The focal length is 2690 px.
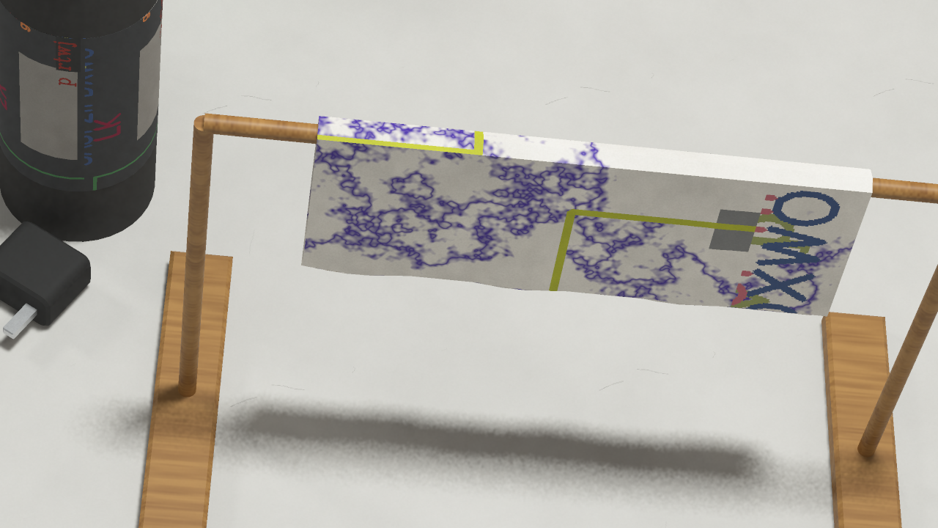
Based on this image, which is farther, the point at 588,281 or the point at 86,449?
the point at 86,449

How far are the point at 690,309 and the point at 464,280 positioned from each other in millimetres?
201

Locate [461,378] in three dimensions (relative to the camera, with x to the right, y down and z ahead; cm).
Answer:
(-0.4, 5.4, 128.1)

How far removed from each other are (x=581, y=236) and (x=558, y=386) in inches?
6.74

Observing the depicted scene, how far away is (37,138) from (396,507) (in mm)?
237

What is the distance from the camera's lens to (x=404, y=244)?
3.726 ft

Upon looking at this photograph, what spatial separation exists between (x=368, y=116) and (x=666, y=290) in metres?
0.268

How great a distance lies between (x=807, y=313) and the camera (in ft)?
3.825

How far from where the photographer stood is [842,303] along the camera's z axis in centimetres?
133.5

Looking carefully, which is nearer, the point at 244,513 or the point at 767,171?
the point at 767,171

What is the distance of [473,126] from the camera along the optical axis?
54.08 inches

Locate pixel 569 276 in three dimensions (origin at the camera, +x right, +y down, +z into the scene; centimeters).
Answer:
(4.3, 0.5, 115.0)

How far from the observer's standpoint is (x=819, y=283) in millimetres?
1150

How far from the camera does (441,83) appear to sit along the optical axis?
138.8cm

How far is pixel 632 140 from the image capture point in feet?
4.530

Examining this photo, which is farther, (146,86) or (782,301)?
(146,86)

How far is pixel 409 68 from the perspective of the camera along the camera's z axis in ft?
4.565

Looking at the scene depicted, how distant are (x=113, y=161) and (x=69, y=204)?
36mm

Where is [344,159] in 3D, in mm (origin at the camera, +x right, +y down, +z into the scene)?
(-51, -42, 1094)

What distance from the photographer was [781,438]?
4.208 feet

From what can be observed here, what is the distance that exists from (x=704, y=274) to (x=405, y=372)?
19.2cm
